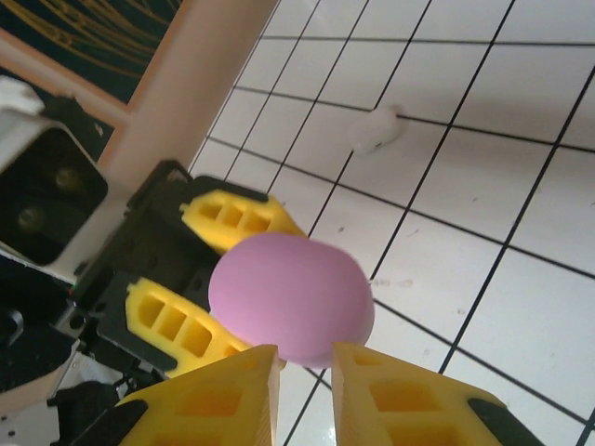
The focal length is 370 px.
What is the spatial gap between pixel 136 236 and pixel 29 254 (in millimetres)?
47

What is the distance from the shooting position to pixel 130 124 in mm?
626

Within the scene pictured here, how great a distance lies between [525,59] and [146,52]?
554mm

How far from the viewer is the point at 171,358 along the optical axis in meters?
0.128

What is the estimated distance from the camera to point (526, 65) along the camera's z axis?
35.9cm

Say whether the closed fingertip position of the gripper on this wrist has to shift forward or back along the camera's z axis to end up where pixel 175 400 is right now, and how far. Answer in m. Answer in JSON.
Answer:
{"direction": "back", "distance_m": 0.029}

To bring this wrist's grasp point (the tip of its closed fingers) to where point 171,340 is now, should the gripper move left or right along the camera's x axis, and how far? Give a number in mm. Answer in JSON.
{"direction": "left", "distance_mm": 47}

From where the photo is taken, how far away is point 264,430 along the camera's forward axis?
0.215ft

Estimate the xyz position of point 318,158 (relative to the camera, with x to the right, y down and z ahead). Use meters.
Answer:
(0.028, -0.089, 0.480)

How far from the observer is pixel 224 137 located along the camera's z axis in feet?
2.015

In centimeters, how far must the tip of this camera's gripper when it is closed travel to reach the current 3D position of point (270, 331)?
2.4

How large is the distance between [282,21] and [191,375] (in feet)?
2.199

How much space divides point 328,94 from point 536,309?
360 millimetres

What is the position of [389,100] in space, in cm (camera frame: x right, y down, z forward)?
(11.1, -15.3, 44.3)

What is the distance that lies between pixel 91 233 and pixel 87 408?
0.326m

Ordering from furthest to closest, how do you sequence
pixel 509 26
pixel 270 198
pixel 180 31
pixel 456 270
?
pixel 180 31
pixel 509 26
pixel 456 270
pixel 270 198

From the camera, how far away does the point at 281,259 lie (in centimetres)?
12.4

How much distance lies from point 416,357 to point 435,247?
4.12 inches

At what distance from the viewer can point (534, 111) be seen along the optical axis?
1.123ft

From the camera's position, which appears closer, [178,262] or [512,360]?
[178,262]

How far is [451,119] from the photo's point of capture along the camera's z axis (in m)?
0.388

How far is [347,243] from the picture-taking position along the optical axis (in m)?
0.415

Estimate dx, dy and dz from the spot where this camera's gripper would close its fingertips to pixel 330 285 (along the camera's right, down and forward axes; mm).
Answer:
(8, -16, 21)

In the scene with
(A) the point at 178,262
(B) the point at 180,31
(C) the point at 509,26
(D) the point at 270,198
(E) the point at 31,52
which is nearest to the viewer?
(D) the point at 270,198

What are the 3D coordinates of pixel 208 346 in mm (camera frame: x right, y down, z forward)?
(-31, 42, 129)

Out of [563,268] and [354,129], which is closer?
[563,268]

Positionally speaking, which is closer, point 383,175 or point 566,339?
point 566,339
